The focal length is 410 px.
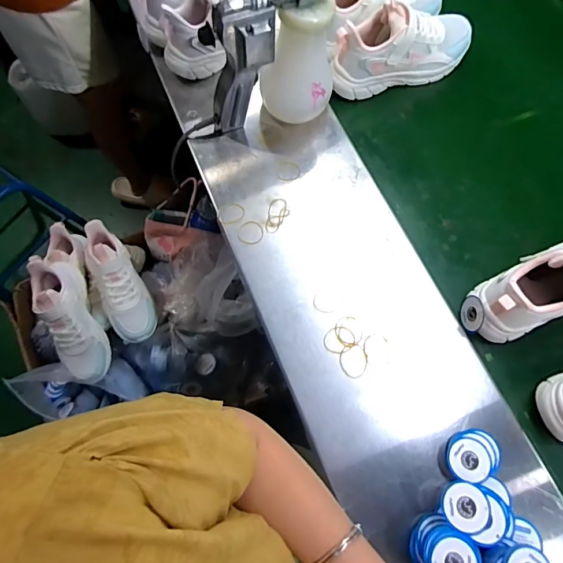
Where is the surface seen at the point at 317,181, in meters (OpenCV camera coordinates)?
(0.053, -0.149, 0.619)

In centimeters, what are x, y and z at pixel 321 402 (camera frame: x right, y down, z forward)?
(4.8, 14.4, 49.4)

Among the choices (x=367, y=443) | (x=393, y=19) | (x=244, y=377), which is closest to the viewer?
(x=367, y=443)

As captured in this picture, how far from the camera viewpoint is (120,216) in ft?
4.535

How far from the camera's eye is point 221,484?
0.918 feet

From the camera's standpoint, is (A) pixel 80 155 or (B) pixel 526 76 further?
(A) pixel 80 155

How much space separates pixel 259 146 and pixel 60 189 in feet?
3.555

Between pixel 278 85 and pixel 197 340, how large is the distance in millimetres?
530

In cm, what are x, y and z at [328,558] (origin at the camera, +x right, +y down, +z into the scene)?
(4.1, 24.4, 36.6)

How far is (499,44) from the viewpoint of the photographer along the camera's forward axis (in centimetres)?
81.4

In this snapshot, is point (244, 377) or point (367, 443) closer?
point (367, 443)

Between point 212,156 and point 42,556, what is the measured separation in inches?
21.91

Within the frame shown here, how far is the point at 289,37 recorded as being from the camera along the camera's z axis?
536mm

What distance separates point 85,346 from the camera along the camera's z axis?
2.585ft

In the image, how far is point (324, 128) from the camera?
2.148 feet

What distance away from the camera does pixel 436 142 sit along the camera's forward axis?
684 millimetres

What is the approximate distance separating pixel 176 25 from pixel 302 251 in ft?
1.262

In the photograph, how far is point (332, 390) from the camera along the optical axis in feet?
1.641

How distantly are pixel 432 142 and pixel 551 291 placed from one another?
309 mm

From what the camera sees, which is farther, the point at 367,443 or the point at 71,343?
the point at 71,343

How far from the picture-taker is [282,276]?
0.563m

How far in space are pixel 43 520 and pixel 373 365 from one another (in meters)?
0.408

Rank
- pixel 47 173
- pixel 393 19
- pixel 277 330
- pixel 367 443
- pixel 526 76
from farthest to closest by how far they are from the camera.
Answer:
pixel 47 173, pixel 526 76, pixel 393 19, pixel 277 330, pixel 367 443
